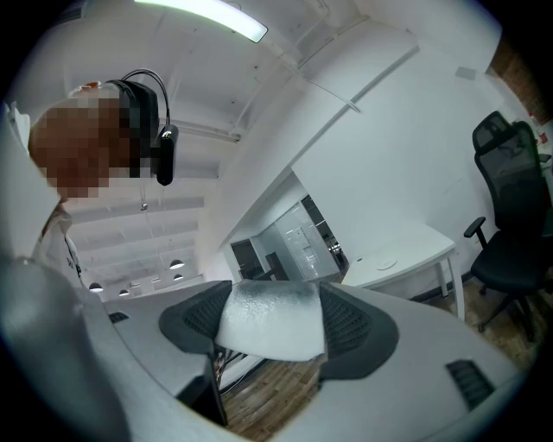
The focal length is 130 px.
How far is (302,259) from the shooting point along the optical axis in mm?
4499

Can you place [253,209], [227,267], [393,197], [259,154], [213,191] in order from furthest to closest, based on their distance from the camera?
[227,267], [213,191], [253,209], [259,154], [393,197]

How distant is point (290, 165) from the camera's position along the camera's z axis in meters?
1.736

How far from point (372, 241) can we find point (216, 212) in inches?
143.49

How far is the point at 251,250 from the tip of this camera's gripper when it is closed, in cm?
554.1

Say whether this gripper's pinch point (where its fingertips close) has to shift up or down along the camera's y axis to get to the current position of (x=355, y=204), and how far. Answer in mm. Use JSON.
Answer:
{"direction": "up", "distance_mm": 217}

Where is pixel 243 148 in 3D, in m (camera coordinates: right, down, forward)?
(-0.633, -1.388, 2.309)

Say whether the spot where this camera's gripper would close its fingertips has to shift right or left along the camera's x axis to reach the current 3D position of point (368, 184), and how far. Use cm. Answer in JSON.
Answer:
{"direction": "right", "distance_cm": 95.3}

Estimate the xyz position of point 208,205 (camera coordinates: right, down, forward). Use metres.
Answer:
(-2.164, -0.463, 3.917)

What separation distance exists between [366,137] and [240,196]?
7.514 feet

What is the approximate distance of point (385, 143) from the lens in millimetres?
942

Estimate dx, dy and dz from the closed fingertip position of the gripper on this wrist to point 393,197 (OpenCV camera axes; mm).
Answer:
(1143, -267, 890)

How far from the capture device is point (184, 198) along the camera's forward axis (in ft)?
11.801

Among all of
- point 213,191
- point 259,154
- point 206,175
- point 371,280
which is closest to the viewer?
point 371,280

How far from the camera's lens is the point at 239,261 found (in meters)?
4.884

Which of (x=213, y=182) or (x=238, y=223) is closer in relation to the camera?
(x=238, y=223)

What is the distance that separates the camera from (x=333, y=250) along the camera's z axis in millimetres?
3854

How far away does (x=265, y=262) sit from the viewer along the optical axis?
5.423 meters

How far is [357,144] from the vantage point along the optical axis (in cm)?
113.4

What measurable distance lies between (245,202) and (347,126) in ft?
6.711

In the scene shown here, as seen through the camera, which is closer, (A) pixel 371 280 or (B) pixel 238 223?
(A) pixel 371 280

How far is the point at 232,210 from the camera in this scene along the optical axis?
2.905 m

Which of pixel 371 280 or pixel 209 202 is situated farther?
pixel 209 202

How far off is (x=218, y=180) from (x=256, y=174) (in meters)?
1.581

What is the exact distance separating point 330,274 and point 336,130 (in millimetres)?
3995

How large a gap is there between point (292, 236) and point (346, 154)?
3624 millimetres

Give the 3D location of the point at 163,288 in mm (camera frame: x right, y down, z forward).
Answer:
(-5870, 3645, 5086)
